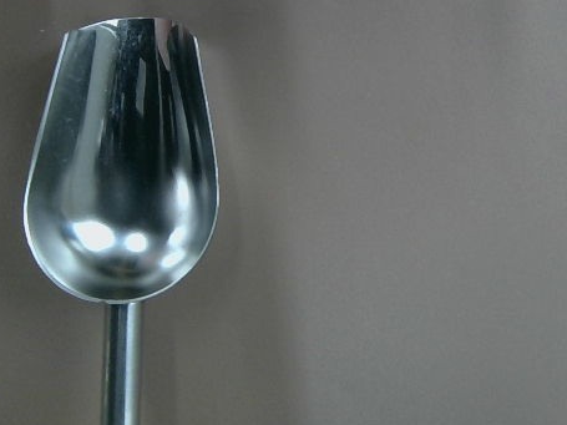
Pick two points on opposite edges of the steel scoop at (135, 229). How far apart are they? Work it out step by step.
Physical size: about 9.7 cm
Edges: (23, 206), (208, 244)
Size in pixels = sqrt((208 - 23)^2 + (244 - 206)^2) = 189 px
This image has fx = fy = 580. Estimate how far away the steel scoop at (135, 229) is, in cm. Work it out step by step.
Distance = focal length * physical size / size in pixels = 580 * 9.7 / 189 = 29.8 cm
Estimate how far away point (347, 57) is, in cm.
32.9
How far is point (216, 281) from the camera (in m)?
0.338
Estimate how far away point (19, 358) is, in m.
0.341
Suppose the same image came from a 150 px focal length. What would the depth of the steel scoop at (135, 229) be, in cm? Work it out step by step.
Distance = focal length * physical size / size in pixels = 150 * 9.7 / 189 = 7.7 cm
